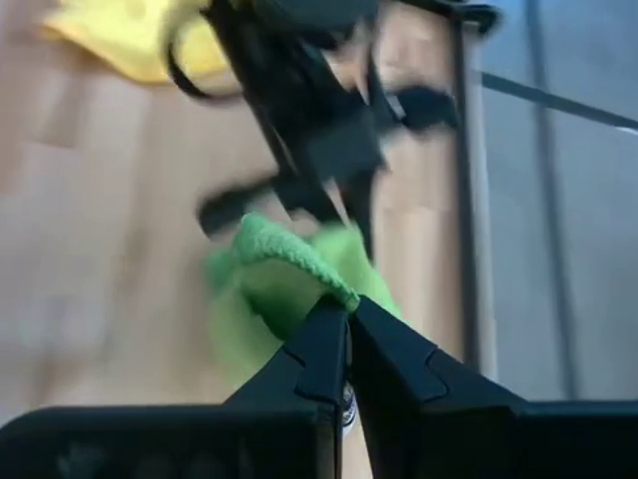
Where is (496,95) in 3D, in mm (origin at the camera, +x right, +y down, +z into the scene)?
(740, -602, 1803)

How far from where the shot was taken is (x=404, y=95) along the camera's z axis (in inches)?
11.35

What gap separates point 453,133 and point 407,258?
182 millimetres

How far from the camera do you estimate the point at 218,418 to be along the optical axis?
0.110 ft

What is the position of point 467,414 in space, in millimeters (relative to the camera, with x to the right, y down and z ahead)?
(17, 20, 50)

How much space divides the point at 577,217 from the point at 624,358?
0.593 metres

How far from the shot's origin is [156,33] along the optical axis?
1.399 feet

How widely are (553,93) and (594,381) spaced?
1.224 meters

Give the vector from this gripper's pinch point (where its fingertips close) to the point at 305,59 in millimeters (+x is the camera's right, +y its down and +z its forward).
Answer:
(-18, -124, 144)

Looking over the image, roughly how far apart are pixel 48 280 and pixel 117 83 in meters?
0.195

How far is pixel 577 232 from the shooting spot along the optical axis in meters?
1.794

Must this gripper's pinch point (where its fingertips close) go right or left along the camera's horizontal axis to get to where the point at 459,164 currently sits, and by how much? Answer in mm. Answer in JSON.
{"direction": "right", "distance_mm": 164}

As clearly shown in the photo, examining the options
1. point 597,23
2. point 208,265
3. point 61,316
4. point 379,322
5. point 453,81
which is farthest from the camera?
point 597,23

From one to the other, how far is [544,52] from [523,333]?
1.293 m

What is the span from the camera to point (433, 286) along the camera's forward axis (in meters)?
0.485

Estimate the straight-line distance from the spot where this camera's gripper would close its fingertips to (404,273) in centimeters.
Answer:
37.7

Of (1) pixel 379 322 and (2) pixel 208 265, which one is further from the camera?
(2) pixel 208 265

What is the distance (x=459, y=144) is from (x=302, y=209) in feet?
1.093

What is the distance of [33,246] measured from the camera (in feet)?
1.167

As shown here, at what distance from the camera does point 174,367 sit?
1.228ft

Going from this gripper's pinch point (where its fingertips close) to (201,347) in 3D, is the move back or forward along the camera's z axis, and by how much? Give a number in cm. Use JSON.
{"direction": "forward", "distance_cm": 27.7}

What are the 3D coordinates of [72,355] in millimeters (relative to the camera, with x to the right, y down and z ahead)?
(-202, 95, 349)

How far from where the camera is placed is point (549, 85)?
6.336 ft

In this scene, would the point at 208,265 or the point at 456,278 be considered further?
the point at 456,278

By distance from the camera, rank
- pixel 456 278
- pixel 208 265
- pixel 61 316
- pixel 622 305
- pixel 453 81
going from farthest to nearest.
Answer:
pixel 622 305
pixel 453 81
pixel 456 278
pixel 208 265
pixel 61 316

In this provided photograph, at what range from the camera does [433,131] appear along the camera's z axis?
0.288 metres

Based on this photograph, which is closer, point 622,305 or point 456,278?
point 456,278
